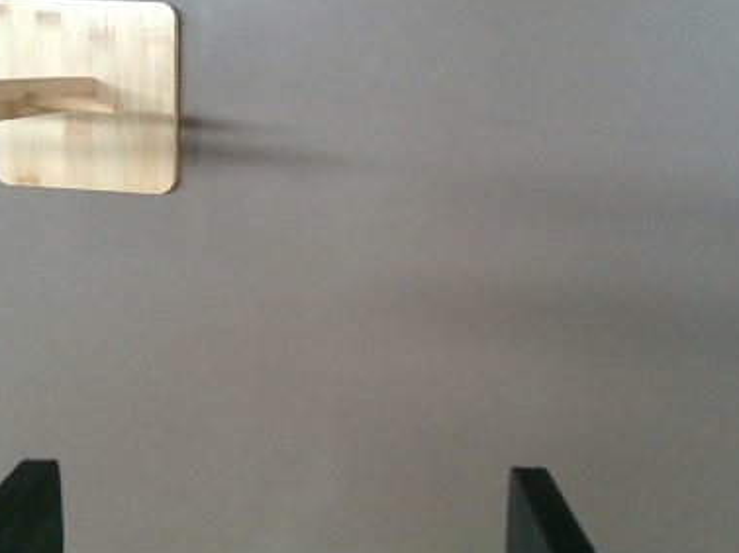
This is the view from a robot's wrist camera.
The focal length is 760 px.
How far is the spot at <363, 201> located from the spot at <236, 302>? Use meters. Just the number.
0.15
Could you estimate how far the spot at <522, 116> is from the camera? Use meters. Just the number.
0.63
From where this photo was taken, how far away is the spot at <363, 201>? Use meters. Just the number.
0.65
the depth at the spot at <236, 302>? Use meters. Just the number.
0.68
